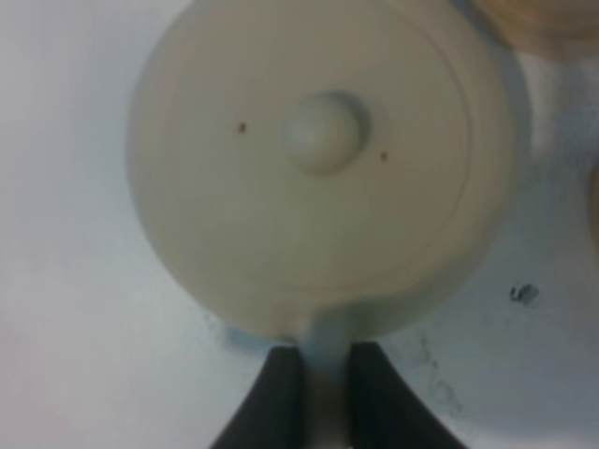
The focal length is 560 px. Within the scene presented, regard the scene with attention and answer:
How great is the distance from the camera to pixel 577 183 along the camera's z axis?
16.4 centimetres

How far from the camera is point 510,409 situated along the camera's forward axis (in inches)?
6.71

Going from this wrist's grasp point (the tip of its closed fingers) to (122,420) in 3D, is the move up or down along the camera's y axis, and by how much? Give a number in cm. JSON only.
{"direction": "down", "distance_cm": 3.0}

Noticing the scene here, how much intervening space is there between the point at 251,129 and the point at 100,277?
0.223ft

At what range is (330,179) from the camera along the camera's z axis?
0.15 metres

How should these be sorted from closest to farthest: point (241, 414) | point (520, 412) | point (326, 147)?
point (241, 414)
point (326, 147)
point (520, 412)

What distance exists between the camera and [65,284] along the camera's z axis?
0.18 metres

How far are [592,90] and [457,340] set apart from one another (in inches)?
3.18

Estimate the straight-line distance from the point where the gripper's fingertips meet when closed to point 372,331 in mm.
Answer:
48

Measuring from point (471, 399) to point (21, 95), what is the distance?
165 mm

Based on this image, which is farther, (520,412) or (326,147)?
(520,412)

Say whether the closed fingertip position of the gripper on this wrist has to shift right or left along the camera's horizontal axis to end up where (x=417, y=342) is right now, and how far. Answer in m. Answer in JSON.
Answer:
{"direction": "right", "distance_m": 0.032}

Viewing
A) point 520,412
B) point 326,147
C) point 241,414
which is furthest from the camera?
point 520,412

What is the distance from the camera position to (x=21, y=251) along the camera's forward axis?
0.583ft

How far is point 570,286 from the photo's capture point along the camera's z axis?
166 mm

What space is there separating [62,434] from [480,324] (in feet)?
0.44

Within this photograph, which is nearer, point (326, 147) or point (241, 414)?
point (241, 414)

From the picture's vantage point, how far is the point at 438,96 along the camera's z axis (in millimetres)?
154

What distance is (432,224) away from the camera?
158 mm

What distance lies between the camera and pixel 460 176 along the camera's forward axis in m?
0.16

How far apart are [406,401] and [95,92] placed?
5.19 inches

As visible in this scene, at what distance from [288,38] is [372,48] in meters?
0.02

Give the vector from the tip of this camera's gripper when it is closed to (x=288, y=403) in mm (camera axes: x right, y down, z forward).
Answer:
(-6, -2, -28)

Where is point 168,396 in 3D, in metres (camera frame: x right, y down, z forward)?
(-0.040, 0.052, 0.176)

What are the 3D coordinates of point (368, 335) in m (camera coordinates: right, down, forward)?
(0.021, 0.031, 0.165)

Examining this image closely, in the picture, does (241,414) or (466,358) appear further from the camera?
(466,358)

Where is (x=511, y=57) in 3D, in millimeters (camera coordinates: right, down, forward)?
(61, -48, 162)
